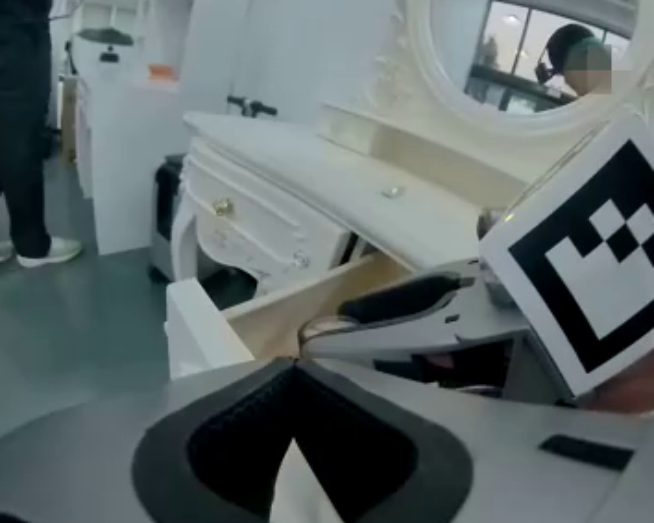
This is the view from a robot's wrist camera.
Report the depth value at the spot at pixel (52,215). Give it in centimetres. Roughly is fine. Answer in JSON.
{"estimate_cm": 109}
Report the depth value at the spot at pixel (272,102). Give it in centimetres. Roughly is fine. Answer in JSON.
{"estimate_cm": 91}
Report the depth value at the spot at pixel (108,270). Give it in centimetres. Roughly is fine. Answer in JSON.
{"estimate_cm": 99}
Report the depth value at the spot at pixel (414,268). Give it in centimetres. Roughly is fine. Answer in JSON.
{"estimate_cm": 27}
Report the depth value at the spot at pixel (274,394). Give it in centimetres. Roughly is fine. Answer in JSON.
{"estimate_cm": 9}
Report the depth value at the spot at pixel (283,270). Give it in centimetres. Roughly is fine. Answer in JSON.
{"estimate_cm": 38}
